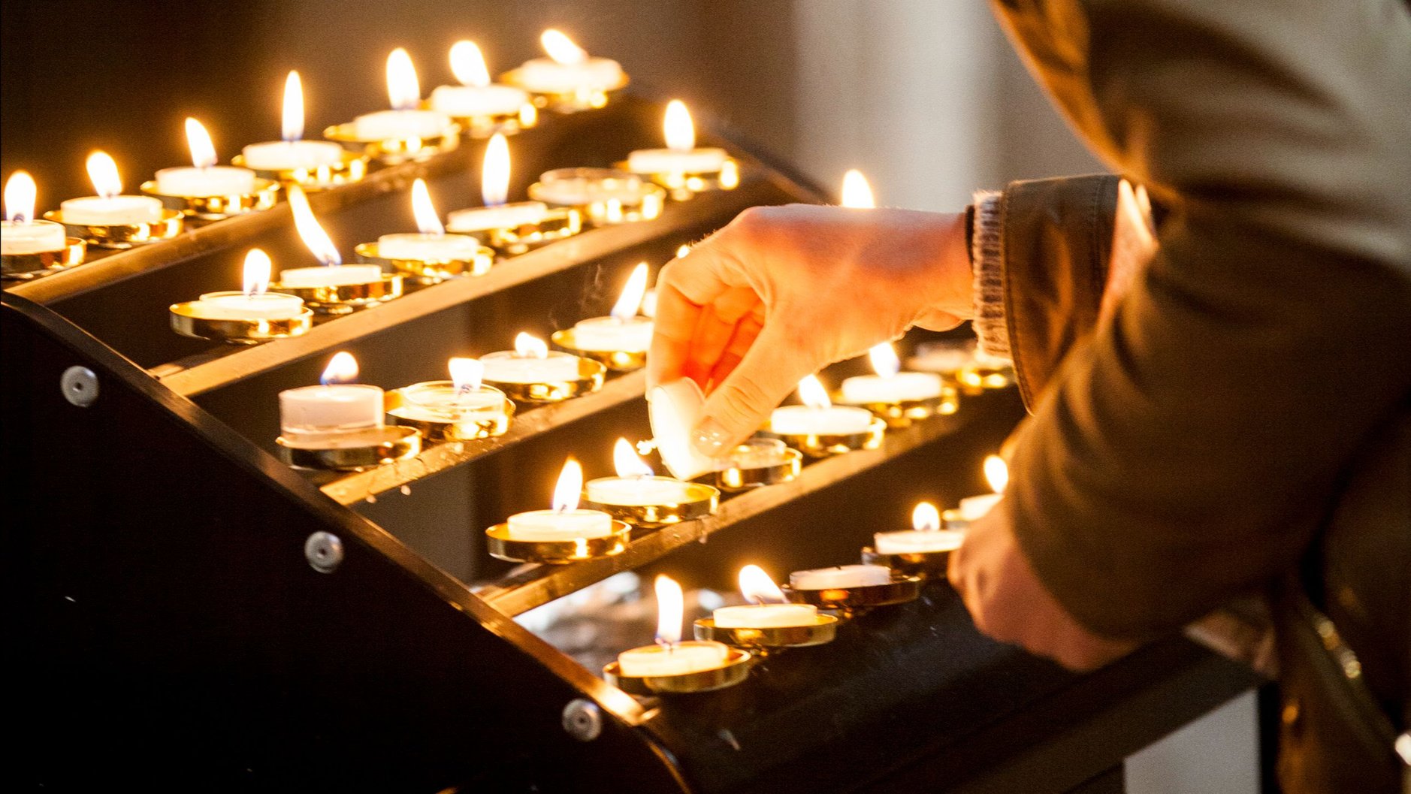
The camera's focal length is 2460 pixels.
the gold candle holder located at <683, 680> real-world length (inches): 1.9
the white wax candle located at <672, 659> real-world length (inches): 1.5
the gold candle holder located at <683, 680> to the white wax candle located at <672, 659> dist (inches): 0.6
